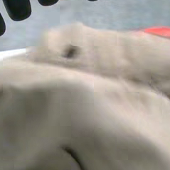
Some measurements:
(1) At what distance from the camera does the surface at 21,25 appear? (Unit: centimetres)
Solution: 77.0
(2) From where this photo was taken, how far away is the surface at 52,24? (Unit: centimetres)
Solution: 82.1
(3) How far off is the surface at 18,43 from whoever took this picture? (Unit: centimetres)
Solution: 78.0
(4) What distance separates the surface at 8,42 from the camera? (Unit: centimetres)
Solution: 76.4
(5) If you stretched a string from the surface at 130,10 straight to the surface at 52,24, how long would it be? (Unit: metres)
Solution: 0.308
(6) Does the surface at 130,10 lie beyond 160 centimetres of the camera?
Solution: no
